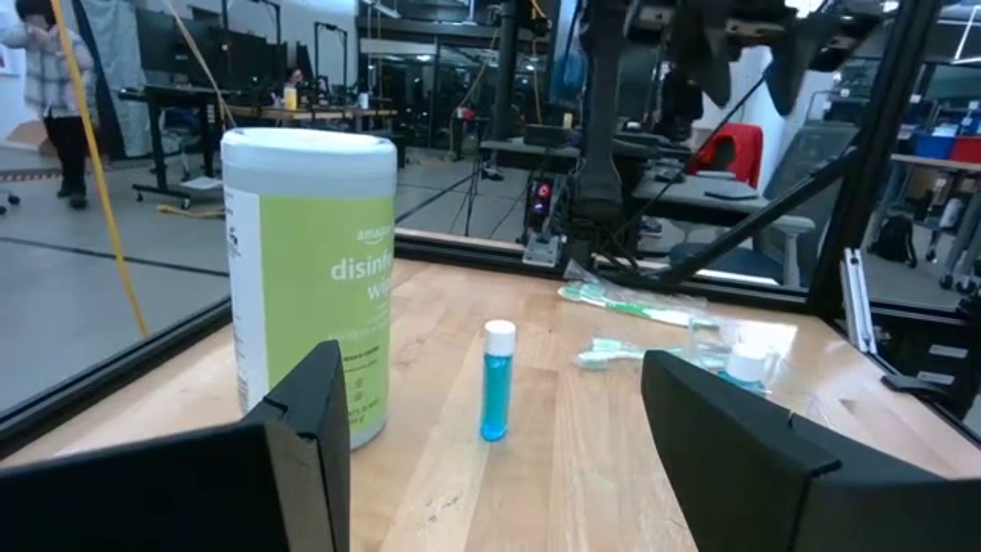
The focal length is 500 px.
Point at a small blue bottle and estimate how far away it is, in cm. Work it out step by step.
Pixel: (498, 328)
Edges: (495, 441), (501, 321)
Span in pixels = sqrt((501 - 495)^2 + (441 - 321)^2) = 120 px
Real span: about 9.4 cm
Distance from the camera = focal length * real span / span in pixels = 500 * 9.4 / 120 = 39.2 cm
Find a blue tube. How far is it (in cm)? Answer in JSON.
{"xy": [495, 362], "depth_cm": 36.1}
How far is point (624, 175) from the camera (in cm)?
129.7
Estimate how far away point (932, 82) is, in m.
4.36
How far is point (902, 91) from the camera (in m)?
0.62
